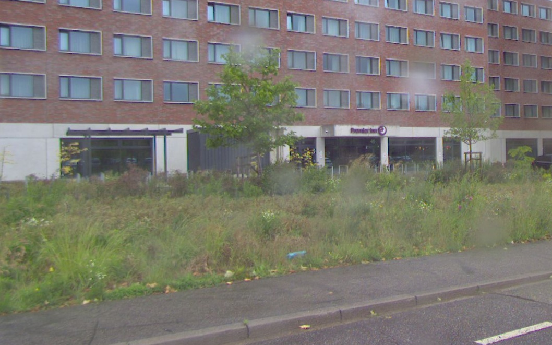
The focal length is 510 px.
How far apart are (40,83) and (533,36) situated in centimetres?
5308

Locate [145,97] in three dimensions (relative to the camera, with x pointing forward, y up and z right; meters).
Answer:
(38.41, 5.13, -9.07)

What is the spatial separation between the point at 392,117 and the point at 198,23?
61.6ft

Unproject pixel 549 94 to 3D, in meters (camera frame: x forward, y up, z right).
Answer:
(59.98, 9.32, 34.47)

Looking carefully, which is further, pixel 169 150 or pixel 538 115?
pixel 538 115

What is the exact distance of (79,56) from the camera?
36840 mm

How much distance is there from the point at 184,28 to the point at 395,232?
3422cm

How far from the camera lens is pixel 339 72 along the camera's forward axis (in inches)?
1740

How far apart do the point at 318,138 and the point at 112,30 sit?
17.3 meters

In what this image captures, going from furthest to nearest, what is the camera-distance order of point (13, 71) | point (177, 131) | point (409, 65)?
point (409, 65) → point (177, 131) → point (13, 71)

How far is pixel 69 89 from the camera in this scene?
3677 cm

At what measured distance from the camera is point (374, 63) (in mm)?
45591

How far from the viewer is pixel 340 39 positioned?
145 feet

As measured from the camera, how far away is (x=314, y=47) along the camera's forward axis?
43318 mm

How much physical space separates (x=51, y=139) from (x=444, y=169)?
26288mm

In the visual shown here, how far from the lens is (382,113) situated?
45948 millimetres

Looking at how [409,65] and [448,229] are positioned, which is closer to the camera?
[448,229]

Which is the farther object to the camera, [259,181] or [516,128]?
[516,128]

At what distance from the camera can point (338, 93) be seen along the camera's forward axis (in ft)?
146

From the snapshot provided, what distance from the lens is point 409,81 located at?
155 ft

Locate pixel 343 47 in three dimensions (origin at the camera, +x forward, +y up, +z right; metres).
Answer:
(44.30, 10.49, 5.93)

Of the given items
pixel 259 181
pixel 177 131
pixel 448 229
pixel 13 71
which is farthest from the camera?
pixel 177 131

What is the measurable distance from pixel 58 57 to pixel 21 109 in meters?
3.90
